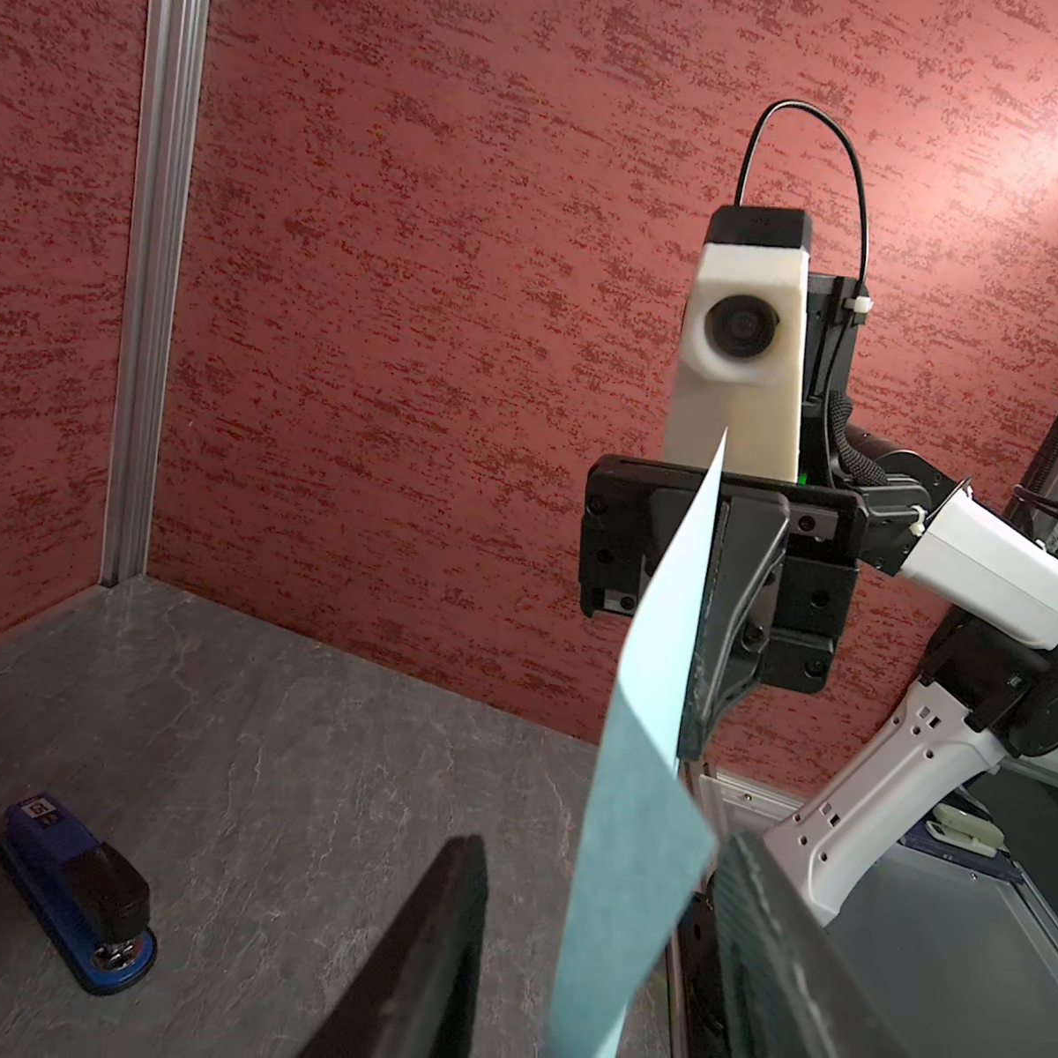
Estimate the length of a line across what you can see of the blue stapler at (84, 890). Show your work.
True size ≈ 15.2 cm
Endpoints: (24, 799), (142, 977)
Size in pixels = √((142 - 24)² + (977 - 799)²) = 214 px
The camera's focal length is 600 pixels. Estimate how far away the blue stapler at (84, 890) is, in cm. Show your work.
Depth = focal length × true size / size in pixels = 600 × 15.2 / 214 = 42.6 cm
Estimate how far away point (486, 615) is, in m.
0.780
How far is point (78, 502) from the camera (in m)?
0.674
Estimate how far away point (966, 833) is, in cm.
87.1
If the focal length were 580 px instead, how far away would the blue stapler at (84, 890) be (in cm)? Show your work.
Depth = focal length × true size / size in pixels = 580 × 15.2 / 214 = 41.2 cm
